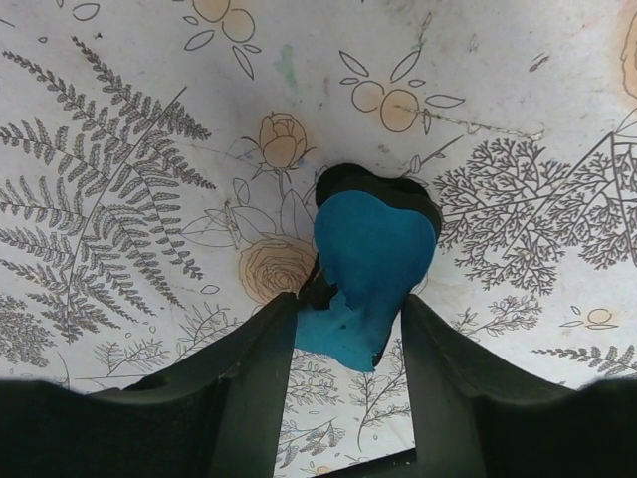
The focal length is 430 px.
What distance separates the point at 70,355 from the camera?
0.776 ft

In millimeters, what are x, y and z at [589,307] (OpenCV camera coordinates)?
(94, 24, 140)

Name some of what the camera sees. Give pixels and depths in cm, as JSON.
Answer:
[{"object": "black backing", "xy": [404, 191], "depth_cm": 13.3}]

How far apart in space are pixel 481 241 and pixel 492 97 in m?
0.047

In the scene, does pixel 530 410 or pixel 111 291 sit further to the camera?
pixel 111 291

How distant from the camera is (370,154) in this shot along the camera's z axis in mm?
132

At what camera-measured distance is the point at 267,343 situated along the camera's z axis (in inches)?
3.94

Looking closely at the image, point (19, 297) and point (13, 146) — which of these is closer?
point (13, 146)

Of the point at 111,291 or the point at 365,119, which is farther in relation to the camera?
the point at 111,291

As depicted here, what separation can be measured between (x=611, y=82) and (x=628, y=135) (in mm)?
16

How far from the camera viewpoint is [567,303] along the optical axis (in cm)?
14.2

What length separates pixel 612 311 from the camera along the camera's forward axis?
5.46 inches

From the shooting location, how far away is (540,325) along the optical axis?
0.150 metres

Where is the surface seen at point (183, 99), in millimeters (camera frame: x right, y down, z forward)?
(-42, -44, 139)

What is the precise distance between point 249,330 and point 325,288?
0.038 metres

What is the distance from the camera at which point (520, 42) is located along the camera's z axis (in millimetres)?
105

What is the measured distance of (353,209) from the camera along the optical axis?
12.7cm

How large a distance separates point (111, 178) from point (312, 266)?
8.0cm
